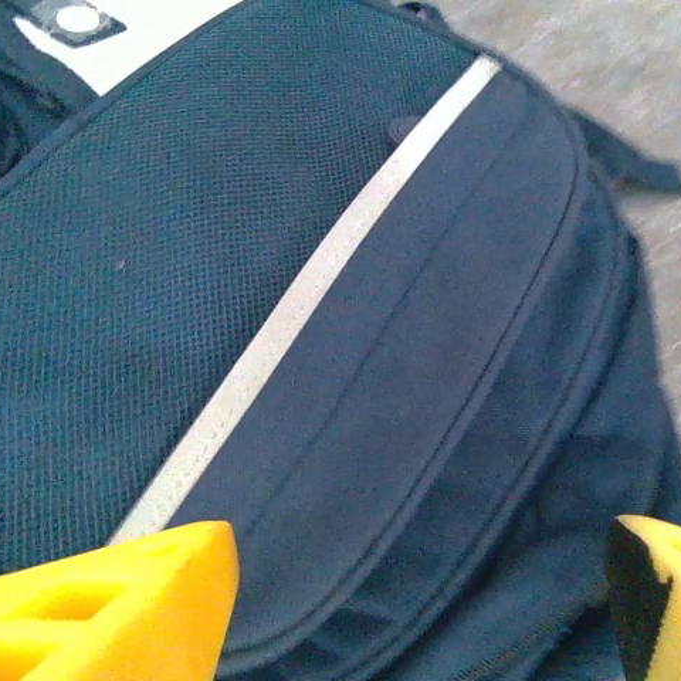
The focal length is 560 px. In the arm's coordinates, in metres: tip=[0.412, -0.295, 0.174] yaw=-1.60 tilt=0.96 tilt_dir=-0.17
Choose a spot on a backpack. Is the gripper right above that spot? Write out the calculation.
Backpack: at (309, 291)
Going straight down, the gripper lands at: (370, 586)
Gap right in the picture ≈ -0.023 m
Gap up in the picture ≈ 0.077 m
Picture right, in the arm's axes = (cos(yaw), sin(yaw)) = (cos(-1.60), sin(-1.60)) = (-0.029, -1.000)
Picture up, in the arm's axes = (-sin(yaw), cos(yaw)) = (1.000, -0.029)
Move = gap right × picture right + gap up × picture up = -0.023 × (-0.029, -1.000) + 0.077 × (1.000, -0.029) = (0.078, 0.021) m
Target = tip + move = (0.412, -0.295) + (0.078, 0.021) = (0.490, -0.274) m
Distance to move = √(0.078² + 0.021²) = 0.081 m
Lined up (within 0.02 m)? 0.081 ≥ 0.02, so no
